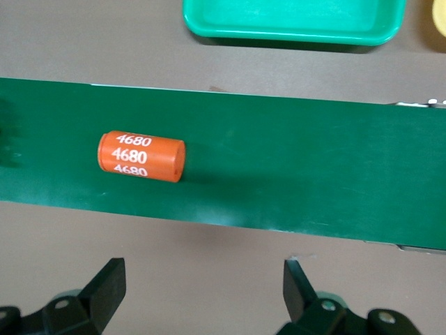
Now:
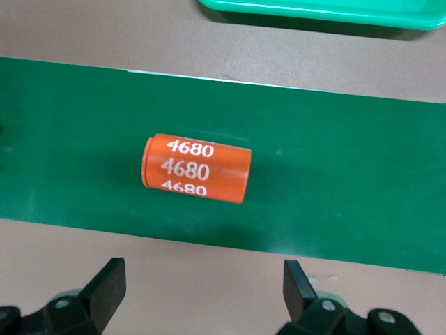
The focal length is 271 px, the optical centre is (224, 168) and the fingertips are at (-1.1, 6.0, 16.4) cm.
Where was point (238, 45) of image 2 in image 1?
[224, 62]
